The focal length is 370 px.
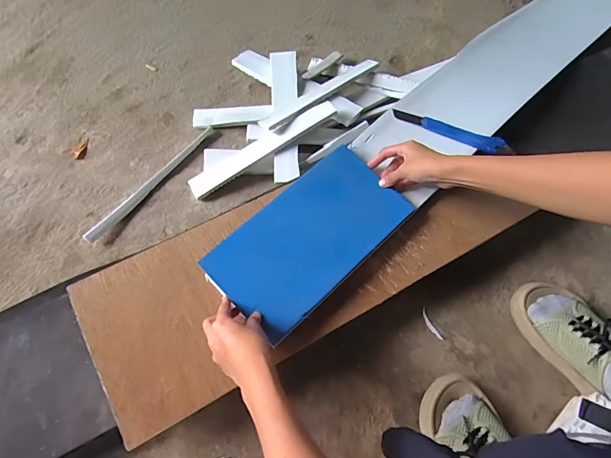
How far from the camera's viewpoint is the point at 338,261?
0.528m

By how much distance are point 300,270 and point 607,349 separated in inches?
16.68

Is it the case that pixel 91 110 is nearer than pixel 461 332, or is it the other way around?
pixel 461 332

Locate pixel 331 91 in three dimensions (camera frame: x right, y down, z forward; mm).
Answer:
(49, -258, 693)

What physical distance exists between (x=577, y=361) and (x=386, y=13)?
0.779m

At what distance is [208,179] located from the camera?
641 millimetres

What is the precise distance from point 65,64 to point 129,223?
381 mm

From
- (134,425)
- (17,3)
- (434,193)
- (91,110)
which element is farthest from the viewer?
(17,3)

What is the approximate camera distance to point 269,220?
0.531 meters

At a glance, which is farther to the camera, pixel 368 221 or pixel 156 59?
pixel 156 59

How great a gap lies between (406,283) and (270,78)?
461mm

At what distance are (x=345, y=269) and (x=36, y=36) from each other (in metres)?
0.790

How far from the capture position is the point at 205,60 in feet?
2.450

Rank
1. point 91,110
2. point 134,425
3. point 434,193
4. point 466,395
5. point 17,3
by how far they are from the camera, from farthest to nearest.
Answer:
point 17,3 → point 91,110 → point 434,193 → point 466,395 → point 134,425

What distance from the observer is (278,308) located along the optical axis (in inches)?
19.54

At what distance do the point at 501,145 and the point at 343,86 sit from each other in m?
0.303

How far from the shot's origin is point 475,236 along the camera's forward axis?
0.563m

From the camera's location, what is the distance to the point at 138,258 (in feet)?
1.710

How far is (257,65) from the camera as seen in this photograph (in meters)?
0.732

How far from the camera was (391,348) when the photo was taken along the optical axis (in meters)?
0.564

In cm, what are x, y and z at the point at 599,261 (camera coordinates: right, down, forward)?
(50.0, 5.5, 62.8)

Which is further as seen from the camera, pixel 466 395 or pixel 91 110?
pixel 91 110

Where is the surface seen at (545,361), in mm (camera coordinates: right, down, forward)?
(364, 201, 561)
